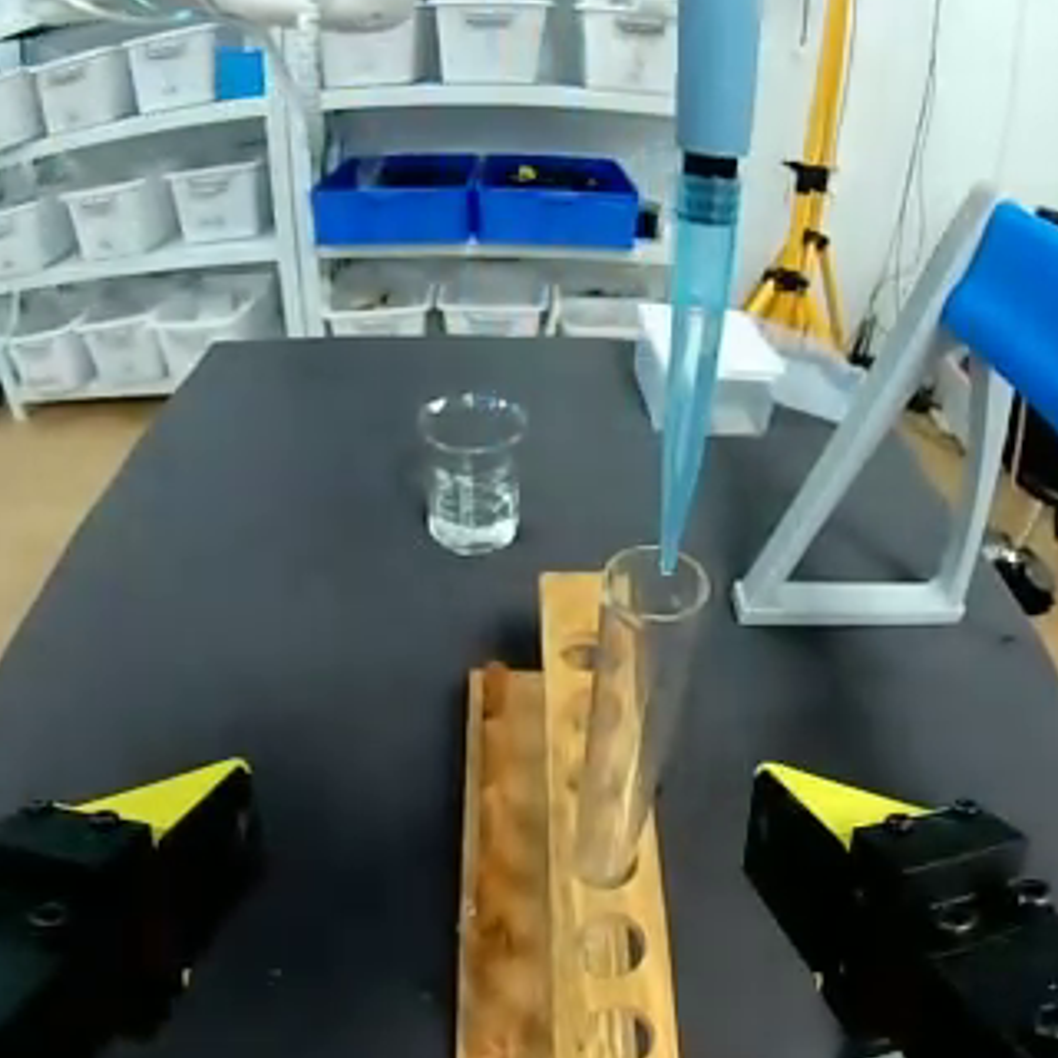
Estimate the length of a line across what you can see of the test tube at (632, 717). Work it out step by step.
Actual size ≈ 1.9 cm
Edges: (591, 713), (676, 723)
Size in pixels = √((676 − 591)² + (723 − 713)²) = 86 px
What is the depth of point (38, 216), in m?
1.62
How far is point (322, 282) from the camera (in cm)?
186.0
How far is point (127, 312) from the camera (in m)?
1.96
